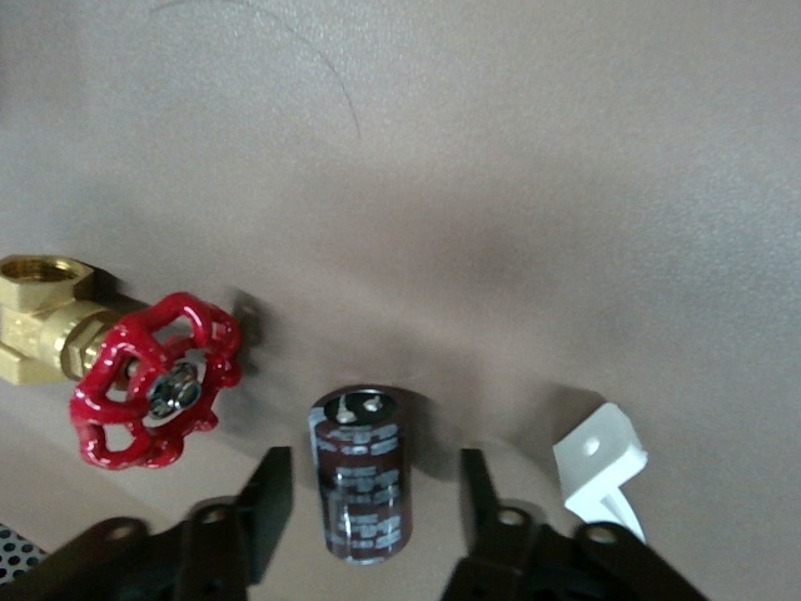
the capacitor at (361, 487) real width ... 2.7 cm
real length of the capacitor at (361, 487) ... 5.3 cm
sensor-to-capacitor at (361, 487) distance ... 13.7 cm
